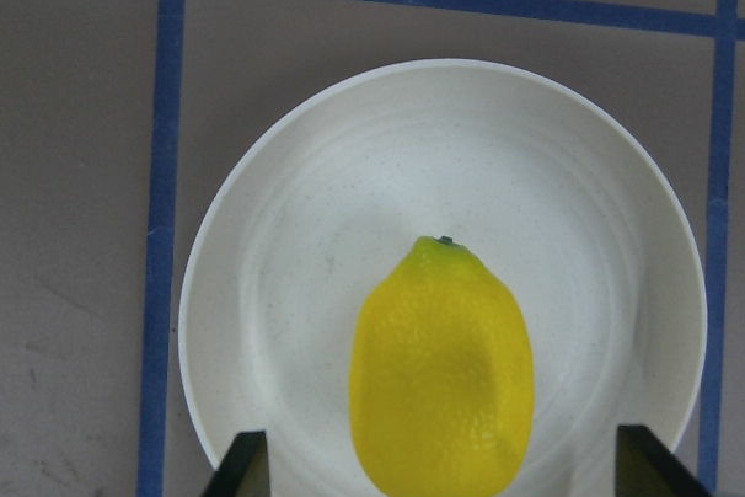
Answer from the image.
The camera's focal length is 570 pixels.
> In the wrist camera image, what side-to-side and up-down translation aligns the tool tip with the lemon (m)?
0.002 m to the right, then 0.012 m up
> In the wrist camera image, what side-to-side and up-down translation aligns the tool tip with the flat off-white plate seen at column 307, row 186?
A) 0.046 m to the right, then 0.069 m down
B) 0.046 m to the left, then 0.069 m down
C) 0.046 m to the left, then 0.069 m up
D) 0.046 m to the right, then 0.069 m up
C)
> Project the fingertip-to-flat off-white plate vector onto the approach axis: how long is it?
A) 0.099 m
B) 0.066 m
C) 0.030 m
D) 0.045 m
B)
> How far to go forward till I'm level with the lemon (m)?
0.012 m
